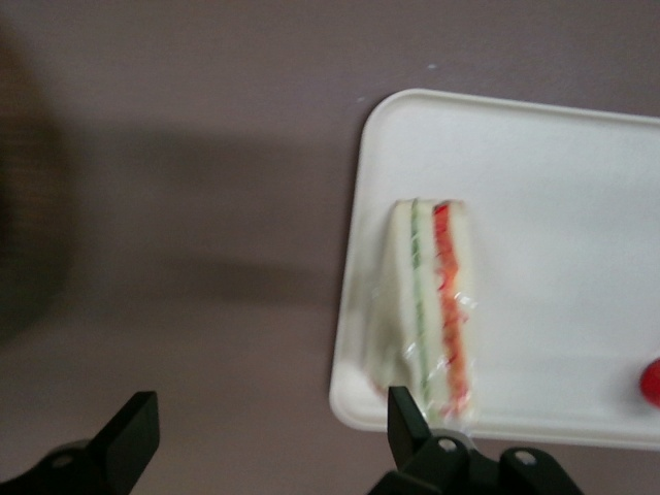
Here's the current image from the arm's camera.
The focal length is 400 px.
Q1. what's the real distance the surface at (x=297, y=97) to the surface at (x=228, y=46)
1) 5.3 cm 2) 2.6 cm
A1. 1) 5.3 cm

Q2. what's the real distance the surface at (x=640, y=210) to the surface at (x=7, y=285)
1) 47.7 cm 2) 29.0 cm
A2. 1) 47.7 cm

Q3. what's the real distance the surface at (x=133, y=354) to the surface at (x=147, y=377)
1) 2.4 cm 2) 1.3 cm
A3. 1) 2.4 cm

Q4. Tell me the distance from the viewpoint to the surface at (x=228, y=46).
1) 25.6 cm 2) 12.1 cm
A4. 1) 25.6 cm

